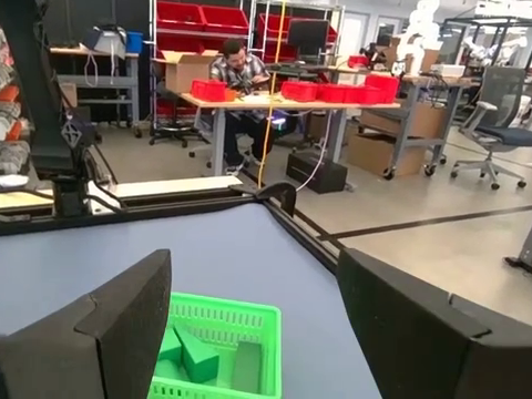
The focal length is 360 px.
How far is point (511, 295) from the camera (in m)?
1.852
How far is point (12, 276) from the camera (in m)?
0.483
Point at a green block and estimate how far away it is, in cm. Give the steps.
Pixel: (200, 356)
Endpoints: (182, 356), (213, 349)
Apparent size = sqrt((213 - 182)^2 + (356 - 349)^2) = 32 px
True size: about 3.1 cm
Depth = focal length * true size / apparent size = 360 * 3.1 / 32 = 34.9 cm
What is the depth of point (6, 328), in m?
0.398
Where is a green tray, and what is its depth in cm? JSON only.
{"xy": [226, 321], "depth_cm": 38.2}
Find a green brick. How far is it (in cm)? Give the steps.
Pixel: (170, 349)
Endpoints: (169, 359), (172, 330)
Apparent size = sqrt((172 - 169)^2 + (359 - 330)^2) = 29 px
True size: about 2.8 cm
Depth = focal length * true size / apparent size = 360 * 2.8 / 29 = 34.8 cm
